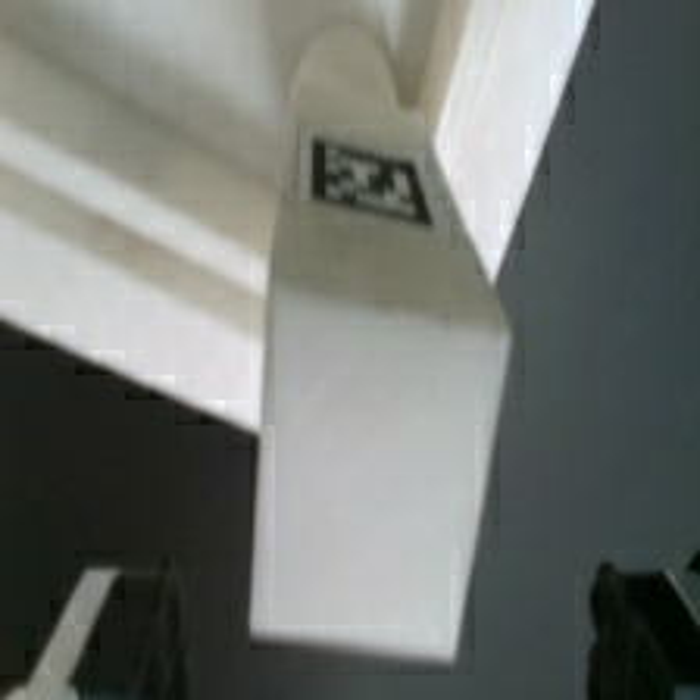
> Which is more close to camera, point column 326, row 582 or the panel located at column 126, row 220?
Point column 326, row 582.
> Which is more close to camera, point column 29, row 517 or point column 176, row 320?
Point column 176, row 320.
> Which is more close to camera, point column 264, row 567 or point column 82, row 220?
Point column 264, row 567.
> Which is more close to camera, point column 510, row 298 or point column 354, row 192?
Point column 354, row 192.
